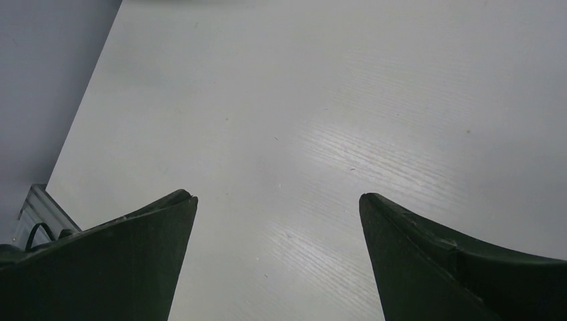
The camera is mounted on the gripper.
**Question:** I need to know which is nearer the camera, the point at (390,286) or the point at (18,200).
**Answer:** The point at (390,286)

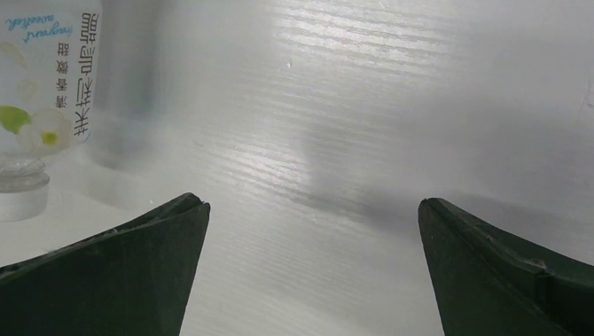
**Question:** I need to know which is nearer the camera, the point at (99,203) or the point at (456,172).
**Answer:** The point at (456,172)

